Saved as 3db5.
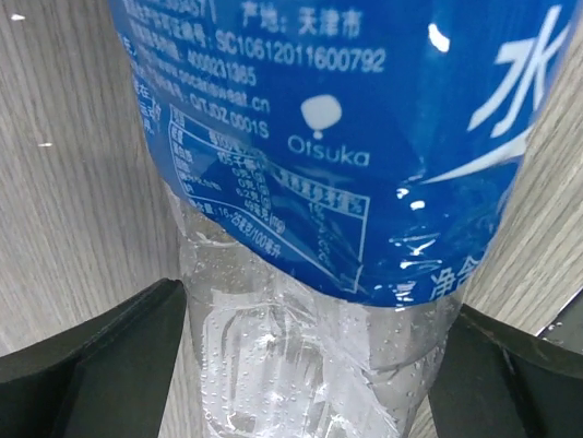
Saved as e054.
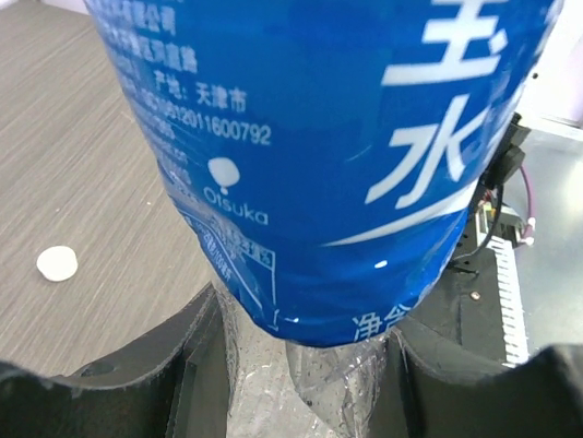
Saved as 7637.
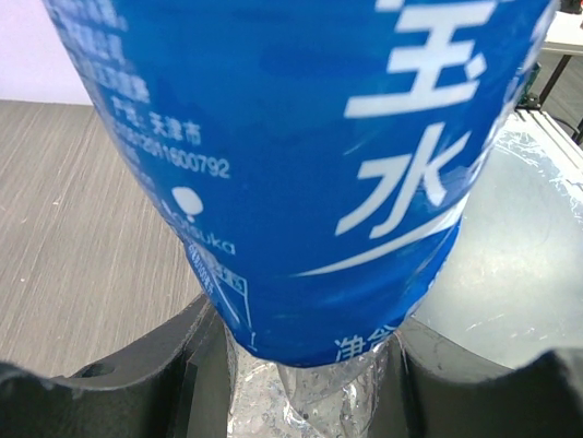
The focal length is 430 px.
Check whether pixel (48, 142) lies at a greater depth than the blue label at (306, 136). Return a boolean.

true

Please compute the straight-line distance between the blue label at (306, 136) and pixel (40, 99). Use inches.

Estimated: 33.9 inches.

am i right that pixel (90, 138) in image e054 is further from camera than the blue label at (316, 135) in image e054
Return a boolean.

true

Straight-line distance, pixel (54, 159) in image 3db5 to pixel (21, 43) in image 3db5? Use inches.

They're about 1.3 inches apart.

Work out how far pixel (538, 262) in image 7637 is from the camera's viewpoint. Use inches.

Roughly 22.5 inches.

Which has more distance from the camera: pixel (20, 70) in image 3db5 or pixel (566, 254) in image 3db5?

Pixel (566, 254) in image 3db5 is the more distant one.

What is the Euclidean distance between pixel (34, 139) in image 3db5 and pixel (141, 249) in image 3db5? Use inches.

Somewhere around 1.8 inches.

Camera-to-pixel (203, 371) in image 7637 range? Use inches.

3.6 inches.

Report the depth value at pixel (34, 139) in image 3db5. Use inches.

That's 4.9 inches.

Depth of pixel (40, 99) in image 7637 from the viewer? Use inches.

Pixel (40, 99) in image 7637 sits about 30.0 inches away.

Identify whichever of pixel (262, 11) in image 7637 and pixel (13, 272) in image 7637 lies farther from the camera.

It's pixel (13, 272) in image 7637.

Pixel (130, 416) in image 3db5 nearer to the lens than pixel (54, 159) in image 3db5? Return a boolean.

true

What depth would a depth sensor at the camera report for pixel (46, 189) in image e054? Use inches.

18.6 inches, roughly.

